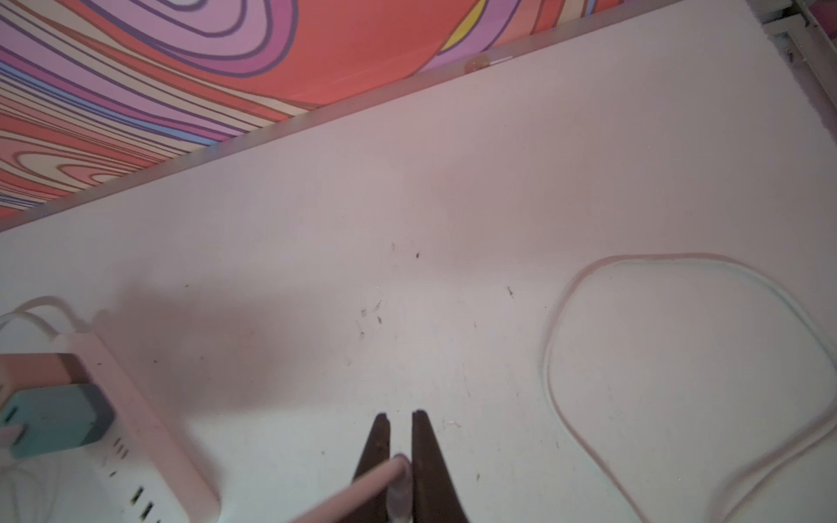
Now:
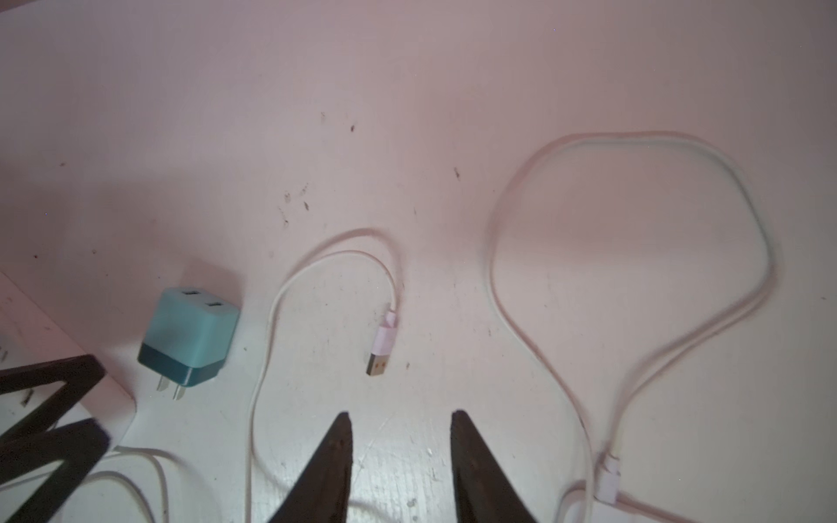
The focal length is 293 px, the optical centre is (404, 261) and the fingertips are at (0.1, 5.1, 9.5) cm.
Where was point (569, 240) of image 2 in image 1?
[623, 352]
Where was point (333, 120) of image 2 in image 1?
[400, 249]
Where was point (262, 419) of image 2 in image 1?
out of view
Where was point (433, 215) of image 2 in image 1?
[491, 328]
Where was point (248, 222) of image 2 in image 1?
[331, 333]
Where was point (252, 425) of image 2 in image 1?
out of view
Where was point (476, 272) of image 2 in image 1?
[536, 382]
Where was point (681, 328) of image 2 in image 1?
[760, 447]
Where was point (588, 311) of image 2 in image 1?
[654, 425]
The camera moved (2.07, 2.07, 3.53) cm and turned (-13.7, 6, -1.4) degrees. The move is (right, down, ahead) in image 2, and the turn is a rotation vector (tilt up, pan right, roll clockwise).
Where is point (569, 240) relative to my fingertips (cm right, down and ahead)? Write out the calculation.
Same point in image 1: (623, 352)
Lens distortion: small, but non-square pixels can throw off triangulation
Depth by eye ≈ 16.5 cm
Right of the camera = (x − centre x) × depth ÷ focal length = (569 − 404) × 16.5 ÷ 293 = 9.3 cm
Down from the camera = (y − centre y) × depth ÷ focal length = (240 − 261) × 16.5 ÷ 293 = -1.2 cm
Offset = (right, down, depth) − fingertips = (9.3, -1.2, 16.5) − (0.1, 5.1, 9.5) = (9.2, -6.3, 7.0) cm
Is that point where the fingertips would close? no
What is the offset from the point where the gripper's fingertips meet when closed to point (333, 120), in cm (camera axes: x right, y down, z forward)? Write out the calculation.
Same point in image 1: (400, 249)
Lens distortion: small, but non-square pixels can throw off triangulation
Depth by eye ≈ 19.0 cm
Right of the camera ≈ -4.6 cm
Down from the camera ≈ -8.5 cm
Offset = (right, down, depth) − fingertips = (-4.6, -8.5, 19.0) − (0.1, 5.1, 9.5) = (-4.7, -13.6, 9.5) cm
Is that point where the fingertips would close? no
